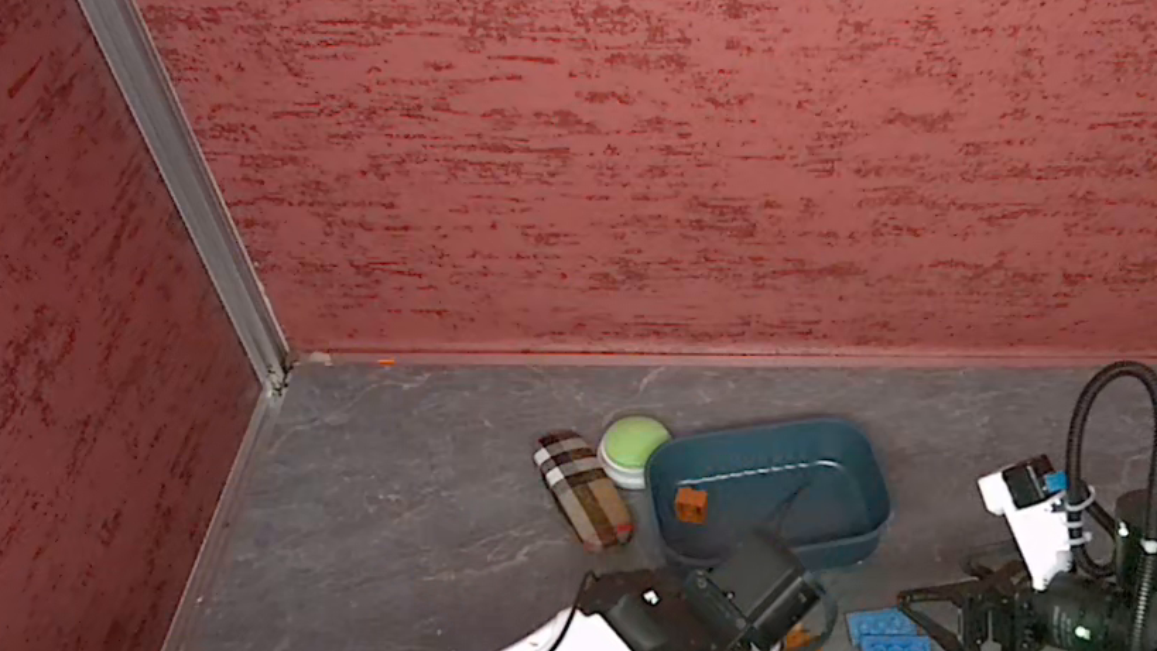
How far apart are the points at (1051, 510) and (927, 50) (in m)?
0.479
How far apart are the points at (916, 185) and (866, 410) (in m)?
0.266
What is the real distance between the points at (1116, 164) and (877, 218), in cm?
25.1
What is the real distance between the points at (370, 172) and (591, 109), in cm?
25.5
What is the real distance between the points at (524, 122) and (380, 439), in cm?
39.6
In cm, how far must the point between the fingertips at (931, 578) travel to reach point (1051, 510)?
12.9
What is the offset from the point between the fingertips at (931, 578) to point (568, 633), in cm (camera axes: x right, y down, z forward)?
-25.6, -0.3, -28.2
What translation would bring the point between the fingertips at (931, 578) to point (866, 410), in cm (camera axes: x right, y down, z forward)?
0.1, -15.5, 37.3
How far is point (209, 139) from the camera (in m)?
1.053
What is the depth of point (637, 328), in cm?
126.2
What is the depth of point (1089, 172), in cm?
108.1
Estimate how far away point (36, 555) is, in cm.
84.5
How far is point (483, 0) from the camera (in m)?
0.932
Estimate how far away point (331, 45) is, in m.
0.976
